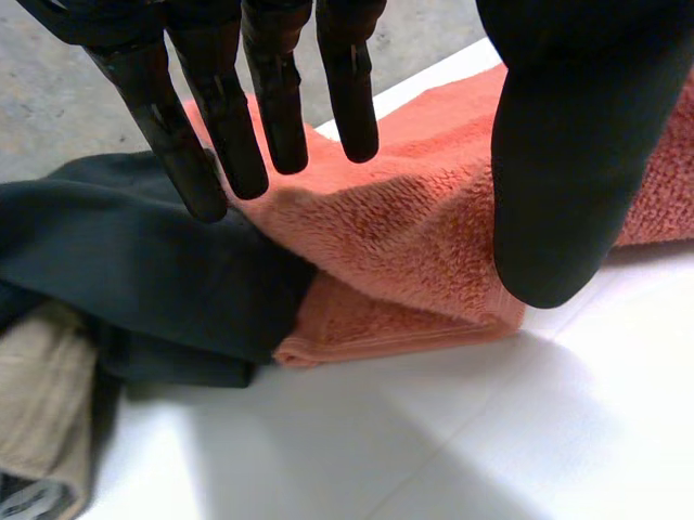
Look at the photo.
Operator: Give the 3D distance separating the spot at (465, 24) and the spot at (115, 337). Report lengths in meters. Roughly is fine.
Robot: 0.81
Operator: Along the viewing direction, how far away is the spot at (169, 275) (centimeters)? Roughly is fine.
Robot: 14
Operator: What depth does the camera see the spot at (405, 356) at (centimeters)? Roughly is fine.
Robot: 14
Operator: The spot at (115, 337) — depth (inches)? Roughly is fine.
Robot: 6
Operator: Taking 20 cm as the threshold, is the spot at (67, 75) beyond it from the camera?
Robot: Yep
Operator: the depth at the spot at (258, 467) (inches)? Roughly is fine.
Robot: 5
